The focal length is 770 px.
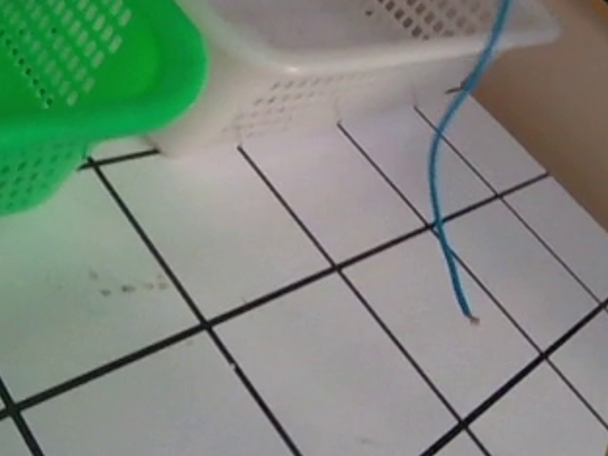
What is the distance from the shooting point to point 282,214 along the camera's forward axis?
42.6 cm

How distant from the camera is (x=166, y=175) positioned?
39.5 cm

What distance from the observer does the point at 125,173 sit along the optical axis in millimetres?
380

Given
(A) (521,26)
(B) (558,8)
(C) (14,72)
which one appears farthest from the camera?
(B) (558,8)

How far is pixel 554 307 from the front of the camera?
514 mm

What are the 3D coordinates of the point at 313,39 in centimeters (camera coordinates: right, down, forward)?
(0.6, -14.1, 57.2)

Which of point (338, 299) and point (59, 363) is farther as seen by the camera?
point (338, 299)

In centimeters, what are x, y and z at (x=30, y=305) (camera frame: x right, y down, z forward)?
(-11.1, 3.1, 30.2)

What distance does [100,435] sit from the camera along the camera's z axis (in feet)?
0.93

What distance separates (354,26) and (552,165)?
0.22m

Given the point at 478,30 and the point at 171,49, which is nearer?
the point at 171,49

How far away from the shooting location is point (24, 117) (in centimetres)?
22.6

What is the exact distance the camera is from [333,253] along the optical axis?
42.8 centimetres

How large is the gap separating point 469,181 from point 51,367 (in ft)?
1.18

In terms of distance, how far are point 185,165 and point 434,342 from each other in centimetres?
16.3

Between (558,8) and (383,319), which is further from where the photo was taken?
(558,8)

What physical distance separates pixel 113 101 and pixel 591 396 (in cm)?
34.1

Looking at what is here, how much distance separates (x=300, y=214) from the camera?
43.5cm

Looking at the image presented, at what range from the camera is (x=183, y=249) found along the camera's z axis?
36.9 centimetres

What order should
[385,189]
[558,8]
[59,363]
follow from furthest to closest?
[558,8], [385,189], [59,363]

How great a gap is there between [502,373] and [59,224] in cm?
25.3

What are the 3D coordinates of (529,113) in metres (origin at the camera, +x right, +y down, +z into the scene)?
(0.197, -0.103, 0.705)

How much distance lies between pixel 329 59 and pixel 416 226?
0.18m
